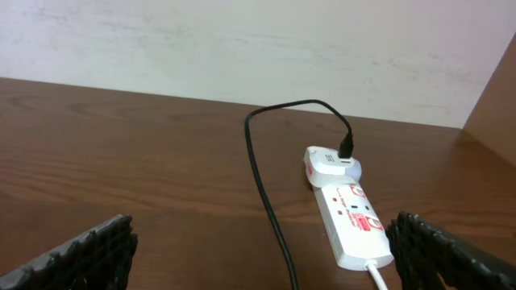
Does the right half of the photo contain more or less of the white adapter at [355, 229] than the left half?
Options: less | more
Answer: more
Which direction, right or left, do you sweep the black plug to get it farther from the gripper, as the camera sees it?
Options: left | right
Answer: right
Suppose the white adapter and a cup placed at the exact middle of the image trade positions. Which way does the cup travel, right or left?
Options: left | right
Answer: right
Sweeping your eyes across from the right edge, would the black plug be seen after or before the midpoint?
Options: after | before
Answer: before
If a banner gradually covered the image from the top down, which of the black plug or the white adapter would be hidden first?
Options: the white adapter | the black plug
Answer: the black plug
